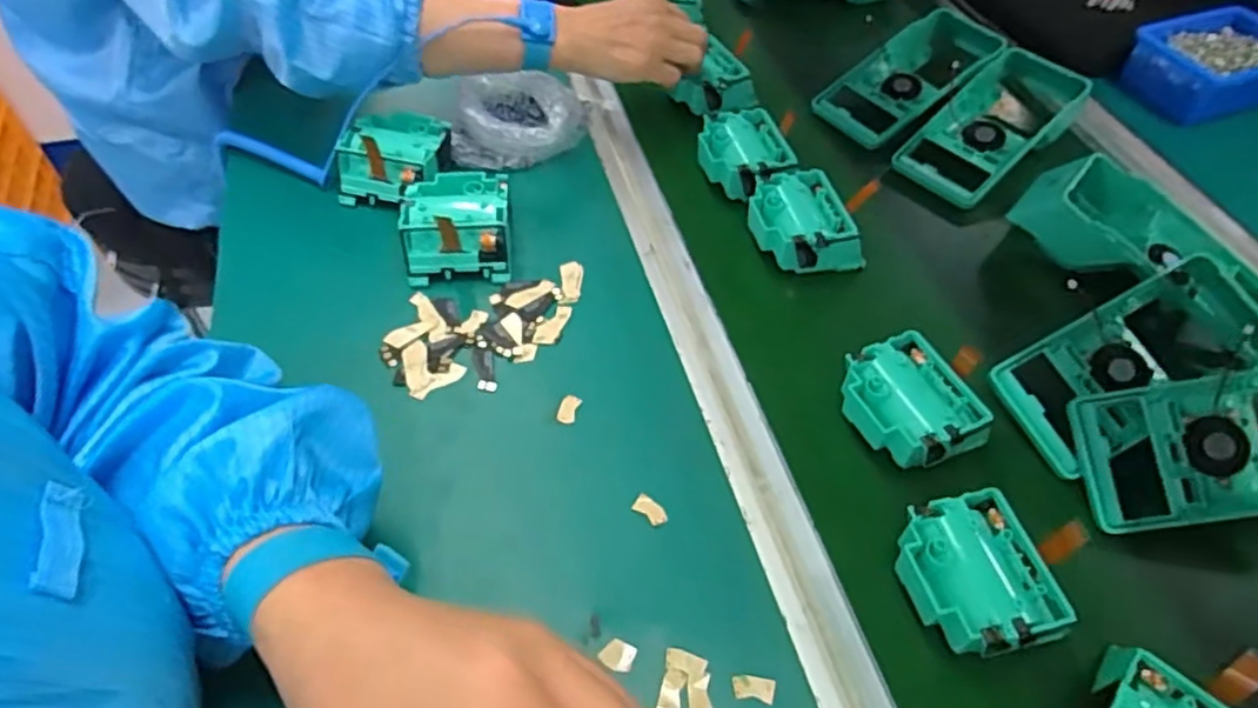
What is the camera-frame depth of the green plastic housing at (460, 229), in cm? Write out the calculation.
Opposite edges: (449, 171), (449, 278)
Actual span parallel to the image plane ≈ 7.7 cm
Span in the image = 278 − 171 = 107 px
Focal length ≈ 740 px
Distance from the camera = focal length × actual span / span in the image = 740 × 7.7 / 107 = 53.3 cm
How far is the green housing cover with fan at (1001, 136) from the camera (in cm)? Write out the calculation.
Opposite edges: (927, 190), (1059, 65)
Actual span parallel to the image plane ≈ 15.9 cm
Span in the image = √((1059 − 927)² + (190 − 65)²) = 182 px
Distance from the camera = focal length × actual span / span in the image = 740 × 15.9 / 182 = 64.6 cm
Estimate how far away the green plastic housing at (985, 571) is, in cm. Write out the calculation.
Opposite edges: (928, 502), (1018, 650)
Actual span parallel to the image plane ≈ 9.0 cm
Span in the image = √((1018 − 928)² + (650 − 502)²) = 173 px
Distance from the camera = focal length × actual span / span in the image = 740 × 9.0 / 173 = 38.5 cm
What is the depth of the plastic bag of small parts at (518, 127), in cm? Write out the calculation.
Opposite edges: (453, 122), (585, 122)
Actual span parallel to the image plane ≈ 11.2 cm
Span in the image = 585 − 453 = 132 px
Distance from the camera = focal length × actual span / span in the image = 740 × 11.2 / 132 = 62.8 cm
